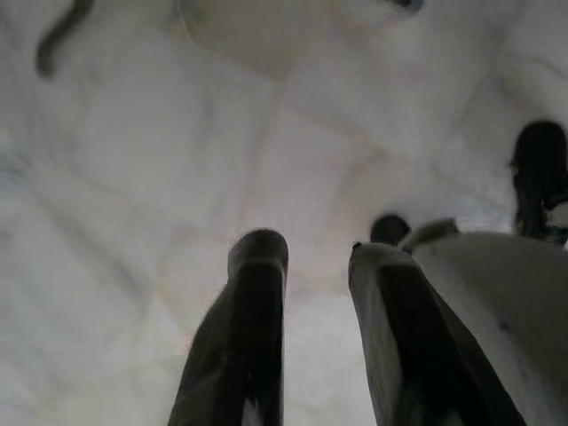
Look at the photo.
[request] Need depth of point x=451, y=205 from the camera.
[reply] 59.1 centimetres
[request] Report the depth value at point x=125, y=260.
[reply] 71.7 centimetres
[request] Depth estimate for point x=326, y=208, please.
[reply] 62.1 centimetres
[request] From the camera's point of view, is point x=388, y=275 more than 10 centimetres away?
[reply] no
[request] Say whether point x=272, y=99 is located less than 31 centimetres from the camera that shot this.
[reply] no
